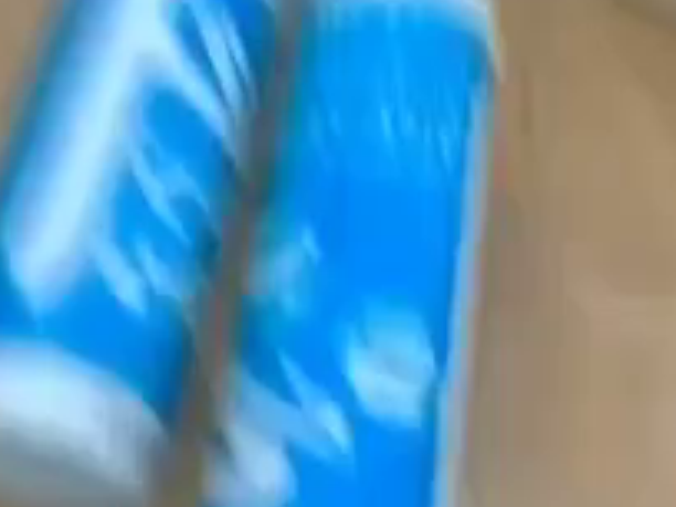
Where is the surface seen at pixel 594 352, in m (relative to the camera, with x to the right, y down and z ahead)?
(0.063, 0.024, 0.257)

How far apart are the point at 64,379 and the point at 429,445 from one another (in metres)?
0.065

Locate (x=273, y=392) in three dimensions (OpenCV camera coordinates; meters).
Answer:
(-0.011, 0.026, 0.195)

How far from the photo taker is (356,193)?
21.5cm

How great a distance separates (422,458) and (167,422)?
49 millimetres

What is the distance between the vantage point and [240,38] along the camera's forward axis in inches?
9.42

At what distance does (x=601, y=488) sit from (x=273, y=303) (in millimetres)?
91

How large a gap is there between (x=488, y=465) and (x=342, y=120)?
0.274ft

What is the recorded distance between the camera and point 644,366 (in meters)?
0.256

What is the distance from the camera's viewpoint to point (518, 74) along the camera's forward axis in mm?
300

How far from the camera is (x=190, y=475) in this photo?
0.759 ft

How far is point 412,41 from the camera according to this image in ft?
0.766

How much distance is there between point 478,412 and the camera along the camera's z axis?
0.805 ft

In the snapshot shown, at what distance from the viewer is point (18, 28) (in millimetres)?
291

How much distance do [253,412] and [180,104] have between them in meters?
0.067

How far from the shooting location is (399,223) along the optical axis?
21.1 centimetres

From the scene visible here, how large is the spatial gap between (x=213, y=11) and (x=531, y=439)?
118mm

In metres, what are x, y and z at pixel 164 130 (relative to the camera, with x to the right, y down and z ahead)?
(-0.034, -0.024, 0.218)
